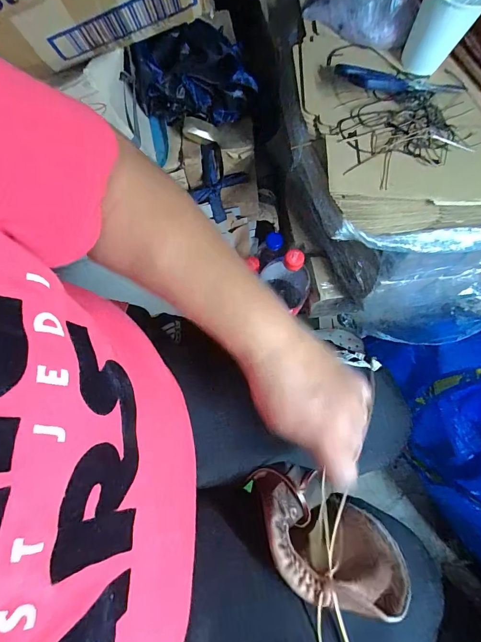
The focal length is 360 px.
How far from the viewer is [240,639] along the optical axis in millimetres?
278

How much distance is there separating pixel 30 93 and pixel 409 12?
462 mm

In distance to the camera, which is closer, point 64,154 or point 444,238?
point 64,154

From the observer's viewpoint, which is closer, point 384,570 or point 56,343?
point 56,343

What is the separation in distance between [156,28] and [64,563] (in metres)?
0.485

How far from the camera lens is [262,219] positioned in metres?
0.658

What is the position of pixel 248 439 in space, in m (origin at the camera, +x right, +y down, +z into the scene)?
(0.008, 0.112, 0.345)

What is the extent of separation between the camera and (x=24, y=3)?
1.016 feet

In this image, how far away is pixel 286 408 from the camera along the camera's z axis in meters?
0.262

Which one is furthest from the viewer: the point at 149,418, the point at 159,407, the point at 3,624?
the point at 159,407

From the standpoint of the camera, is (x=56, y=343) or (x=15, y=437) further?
(x=56, y=343)

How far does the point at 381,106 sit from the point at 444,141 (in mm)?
87

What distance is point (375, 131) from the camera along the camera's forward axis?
41.3 centimetres

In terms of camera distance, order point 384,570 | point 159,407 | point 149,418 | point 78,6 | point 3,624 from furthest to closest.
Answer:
point 78,6 > point 384,570 > point 159,407 > point 149,418 > point 3,624

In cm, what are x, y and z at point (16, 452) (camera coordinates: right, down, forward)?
(-8.5, 4.9, 13.7)

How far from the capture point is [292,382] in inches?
10.32

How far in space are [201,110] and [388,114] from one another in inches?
10.40

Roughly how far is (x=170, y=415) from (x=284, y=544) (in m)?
0.144

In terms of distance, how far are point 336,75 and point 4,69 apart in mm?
378

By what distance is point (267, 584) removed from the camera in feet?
0.944

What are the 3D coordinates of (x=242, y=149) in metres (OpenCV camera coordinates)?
(0.003, -0.251, 0.508)

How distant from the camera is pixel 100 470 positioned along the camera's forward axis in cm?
17.0

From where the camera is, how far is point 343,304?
2.159 feet
